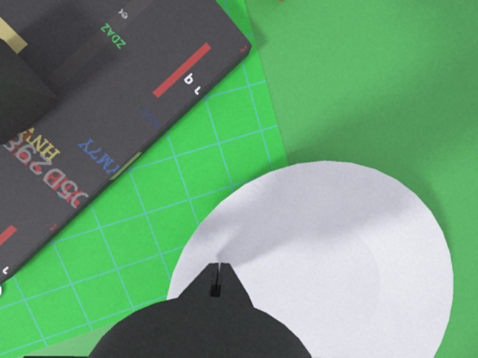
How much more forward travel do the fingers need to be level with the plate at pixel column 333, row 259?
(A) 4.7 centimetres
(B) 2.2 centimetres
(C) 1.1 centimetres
B
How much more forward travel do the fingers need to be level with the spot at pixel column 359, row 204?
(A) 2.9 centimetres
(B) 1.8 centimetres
B
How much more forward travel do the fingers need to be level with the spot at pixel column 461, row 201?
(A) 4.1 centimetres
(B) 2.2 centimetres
A
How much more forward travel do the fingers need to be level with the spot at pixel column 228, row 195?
2.0 centimetres
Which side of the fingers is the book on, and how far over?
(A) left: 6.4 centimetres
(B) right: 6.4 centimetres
A
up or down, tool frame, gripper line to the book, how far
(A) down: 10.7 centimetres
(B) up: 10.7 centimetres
B
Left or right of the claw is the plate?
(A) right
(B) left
A
